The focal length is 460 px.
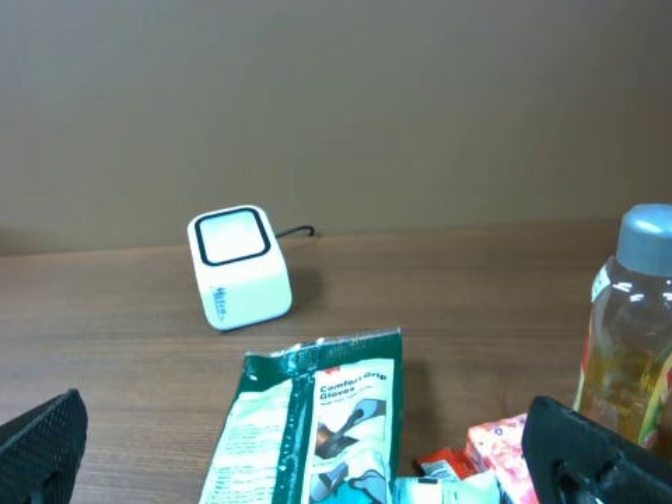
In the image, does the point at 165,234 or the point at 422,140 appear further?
the point at 165,234

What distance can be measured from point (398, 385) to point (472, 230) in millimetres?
352

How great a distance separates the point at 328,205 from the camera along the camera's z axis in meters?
0.630

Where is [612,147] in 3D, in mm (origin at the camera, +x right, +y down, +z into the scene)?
(332, -126, 566)

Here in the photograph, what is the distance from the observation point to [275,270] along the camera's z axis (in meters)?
0.452

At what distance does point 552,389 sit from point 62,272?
24.62 inches

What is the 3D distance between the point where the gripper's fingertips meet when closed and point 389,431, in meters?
0.195

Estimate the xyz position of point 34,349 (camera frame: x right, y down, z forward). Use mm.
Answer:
(-318, 103, 455)

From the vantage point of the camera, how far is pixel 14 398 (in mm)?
389

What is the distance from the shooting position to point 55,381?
1.327 ft

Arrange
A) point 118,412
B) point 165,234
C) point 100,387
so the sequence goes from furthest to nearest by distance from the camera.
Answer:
1. point 165,234
2. point 100,387
3. point 118,412

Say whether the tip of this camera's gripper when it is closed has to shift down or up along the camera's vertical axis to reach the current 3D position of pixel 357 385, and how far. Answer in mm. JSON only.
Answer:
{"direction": "down", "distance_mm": 58}

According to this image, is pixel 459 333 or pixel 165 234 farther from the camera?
pixel 165 234

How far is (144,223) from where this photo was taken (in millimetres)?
668

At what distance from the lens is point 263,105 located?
22.59 inches

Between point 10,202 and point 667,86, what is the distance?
896mm

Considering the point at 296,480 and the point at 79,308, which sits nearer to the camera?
the point at 296,480

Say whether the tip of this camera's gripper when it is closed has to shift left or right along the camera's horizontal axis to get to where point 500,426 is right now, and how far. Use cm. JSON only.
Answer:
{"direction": "right", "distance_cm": 10.7}

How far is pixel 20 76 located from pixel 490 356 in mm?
669

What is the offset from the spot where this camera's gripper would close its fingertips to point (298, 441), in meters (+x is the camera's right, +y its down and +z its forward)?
(-0.018, 0.089, 0.201)

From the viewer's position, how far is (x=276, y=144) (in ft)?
1.955

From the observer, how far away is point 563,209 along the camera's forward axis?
0.607 metres

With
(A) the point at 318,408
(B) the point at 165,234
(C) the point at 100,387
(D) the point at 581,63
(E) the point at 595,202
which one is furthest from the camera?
(B) the point at 165,234

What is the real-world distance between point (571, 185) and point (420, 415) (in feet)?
1.322

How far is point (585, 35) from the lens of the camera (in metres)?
0.513

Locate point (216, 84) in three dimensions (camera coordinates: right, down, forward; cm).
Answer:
(-15.2, -21.3, 56.6)

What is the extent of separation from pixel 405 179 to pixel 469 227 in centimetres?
10.9
